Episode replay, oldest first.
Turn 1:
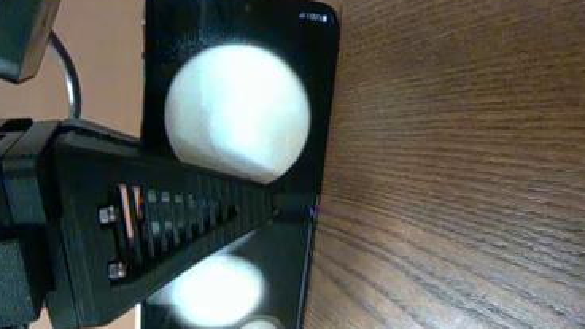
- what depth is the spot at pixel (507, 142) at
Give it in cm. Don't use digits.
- twelve centimetres
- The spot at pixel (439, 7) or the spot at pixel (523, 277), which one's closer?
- the spot at pixel (523, 277)
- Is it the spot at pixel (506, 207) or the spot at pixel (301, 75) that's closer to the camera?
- the spot at pixel (506, 207)
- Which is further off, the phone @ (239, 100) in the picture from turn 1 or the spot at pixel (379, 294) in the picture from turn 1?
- the phone @ (239, 100) in the picture from turn 1
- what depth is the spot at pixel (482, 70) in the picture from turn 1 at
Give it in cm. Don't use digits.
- thirteen centimetres
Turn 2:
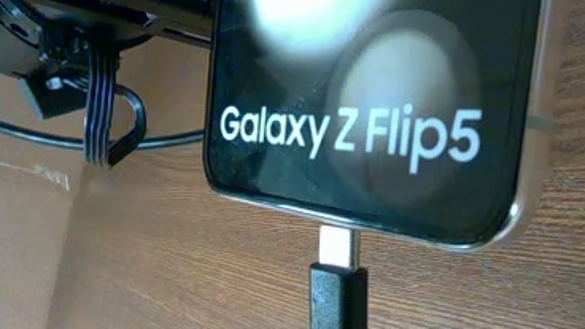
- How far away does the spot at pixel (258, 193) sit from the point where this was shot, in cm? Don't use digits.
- ten centimetres
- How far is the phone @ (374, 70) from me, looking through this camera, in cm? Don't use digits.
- eight centimetres
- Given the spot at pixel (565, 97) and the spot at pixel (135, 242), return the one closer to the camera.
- the spot at pixel (565, 97)
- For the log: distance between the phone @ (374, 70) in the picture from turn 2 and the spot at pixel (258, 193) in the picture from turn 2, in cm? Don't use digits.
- three centimetres
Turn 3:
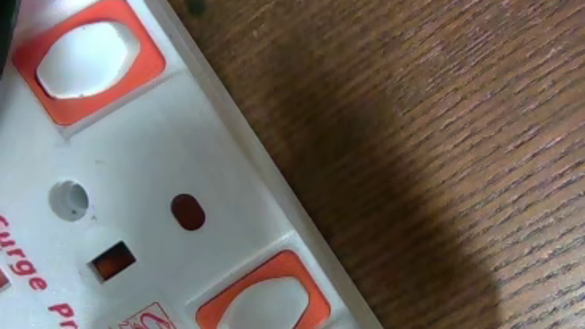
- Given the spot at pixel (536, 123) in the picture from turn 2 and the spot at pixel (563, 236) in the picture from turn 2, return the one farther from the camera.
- the spot at pixel (563, 236) in the picture from turn 2
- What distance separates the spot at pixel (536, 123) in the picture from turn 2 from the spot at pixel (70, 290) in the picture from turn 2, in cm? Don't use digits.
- sixty-nine centimetres
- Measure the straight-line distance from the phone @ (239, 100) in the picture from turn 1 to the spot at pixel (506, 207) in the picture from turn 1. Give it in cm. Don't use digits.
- twelve centimetres
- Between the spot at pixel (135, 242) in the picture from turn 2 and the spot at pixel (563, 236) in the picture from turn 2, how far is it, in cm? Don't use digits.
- forty-two centimetres
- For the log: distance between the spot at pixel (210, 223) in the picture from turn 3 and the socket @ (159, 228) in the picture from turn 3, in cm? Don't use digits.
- one centimetre
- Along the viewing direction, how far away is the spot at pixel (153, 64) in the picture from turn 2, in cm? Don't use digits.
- sixty centimetres
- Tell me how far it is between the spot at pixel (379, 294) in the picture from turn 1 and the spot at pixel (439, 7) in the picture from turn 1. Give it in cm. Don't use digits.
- nine centimetres
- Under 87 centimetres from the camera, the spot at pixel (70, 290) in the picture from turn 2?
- yep
